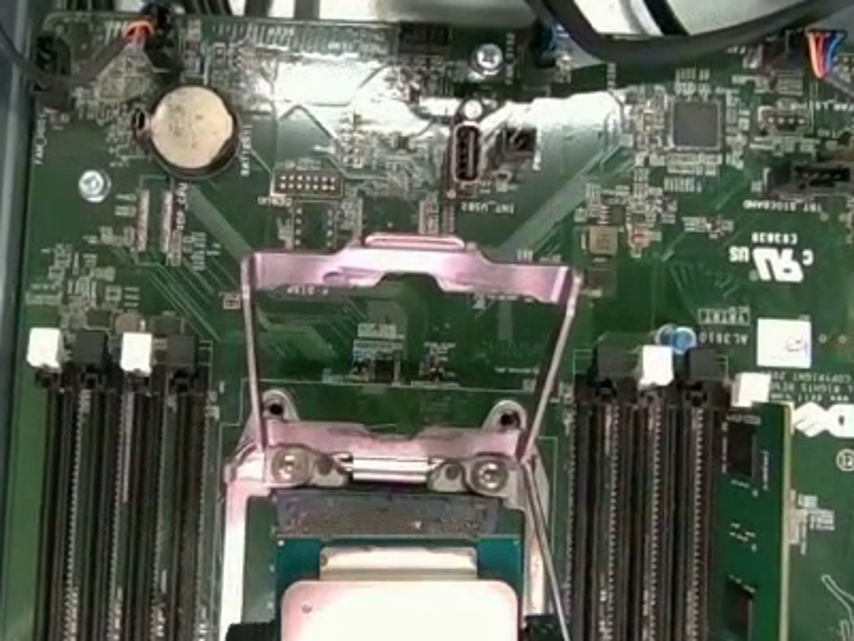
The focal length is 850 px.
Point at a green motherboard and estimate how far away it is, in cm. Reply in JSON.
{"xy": [740, 216], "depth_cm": 20.5}
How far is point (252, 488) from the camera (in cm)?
19.8
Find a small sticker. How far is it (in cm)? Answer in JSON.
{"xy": [782, 337], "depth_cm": 20.3}
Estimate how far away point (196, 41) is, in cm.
20.9
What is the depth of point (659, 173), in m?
0.206
